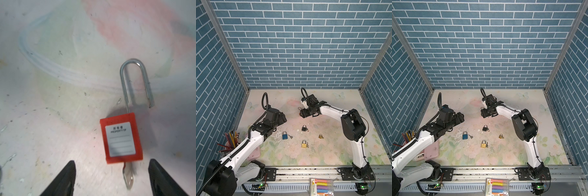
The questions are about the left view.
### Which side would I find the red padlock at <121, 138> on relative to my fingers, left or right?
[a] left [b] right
b

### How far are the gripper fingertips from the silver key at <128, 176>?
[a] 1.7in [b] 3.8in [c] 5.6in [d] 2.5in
a

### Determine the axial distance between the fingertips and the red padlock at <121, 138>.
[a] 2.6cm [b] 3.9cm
a

